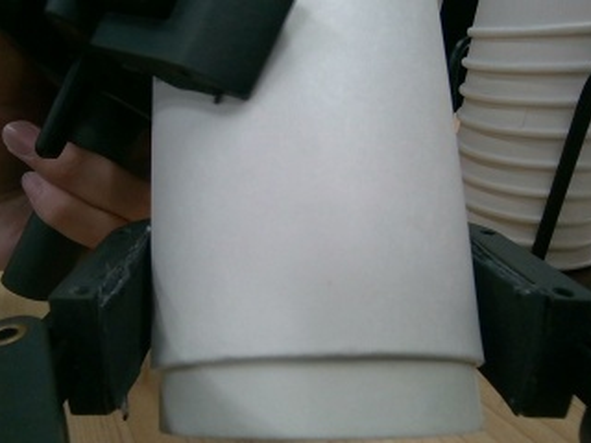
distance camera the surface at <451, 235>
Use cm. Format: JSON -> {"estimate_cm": 7.2}
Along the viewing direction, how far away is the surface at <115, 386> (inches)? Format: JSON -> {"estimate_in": 2.6}
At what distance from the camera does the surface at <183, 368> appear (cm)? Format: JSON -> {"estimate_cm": 6.8}
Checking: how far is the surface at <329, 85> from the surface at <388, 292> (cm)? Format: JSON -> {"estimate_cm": 3.5}
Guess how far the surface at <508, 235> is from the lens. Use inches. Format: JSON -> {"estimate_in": 8.8}
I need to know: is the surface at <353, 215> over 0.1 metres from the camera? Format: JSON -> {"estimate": false}
